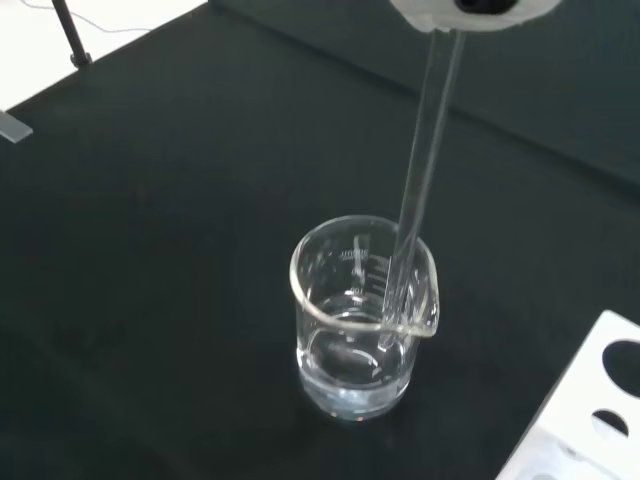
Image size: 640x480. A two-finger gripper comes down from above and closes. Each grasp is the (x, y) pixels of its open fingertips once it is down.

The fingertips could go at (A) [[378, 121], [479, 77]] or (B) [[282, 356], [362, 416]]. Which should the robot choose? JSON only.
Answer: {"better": "A", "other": "slips"}

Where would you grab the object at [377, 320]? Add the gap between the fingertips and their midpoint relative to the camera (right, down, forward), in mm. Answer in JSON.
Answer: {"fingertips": [[387, 113], [480, 121]], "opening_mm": 32, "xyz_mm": [38, -42, 210]}

